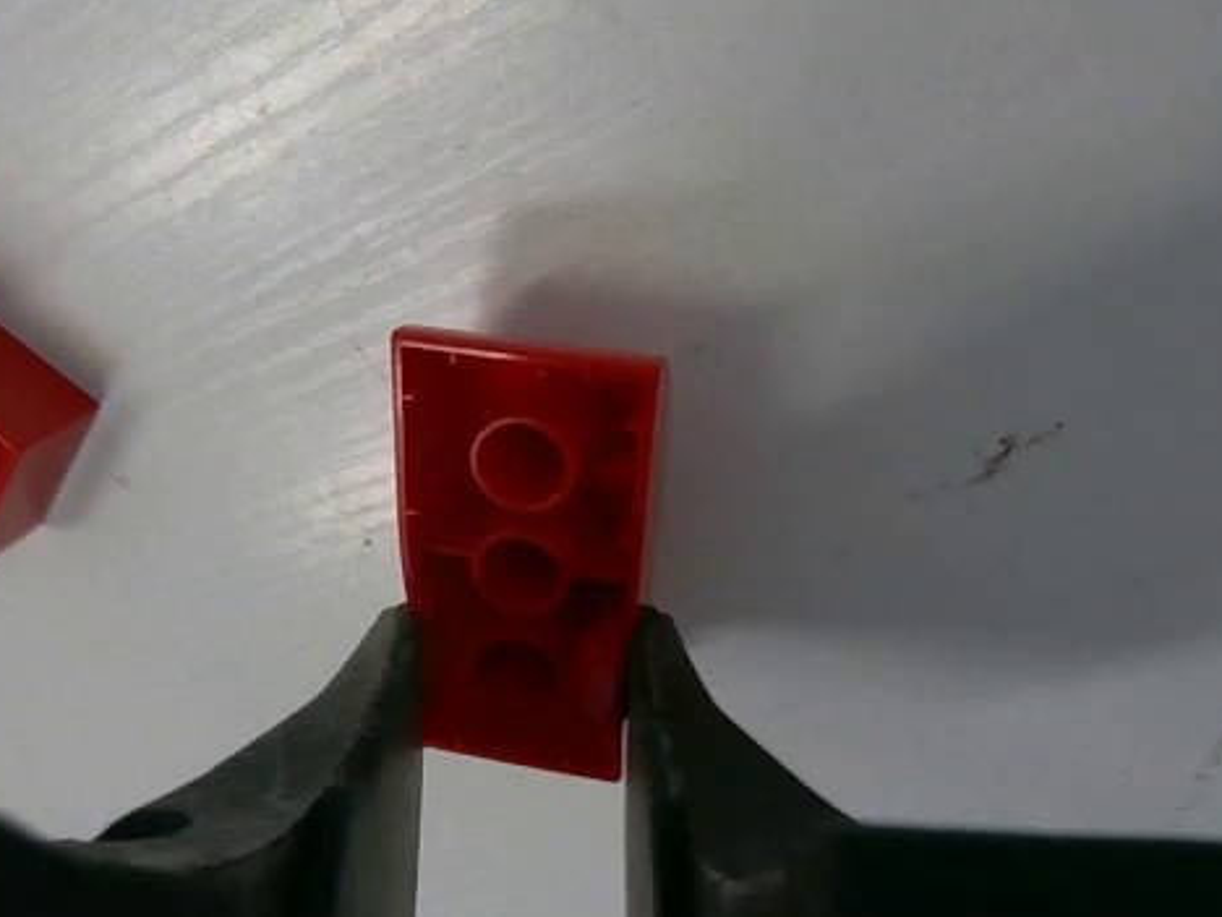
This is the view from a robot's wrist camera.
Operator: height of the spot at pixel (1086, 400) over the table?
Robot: 0 millimetres.
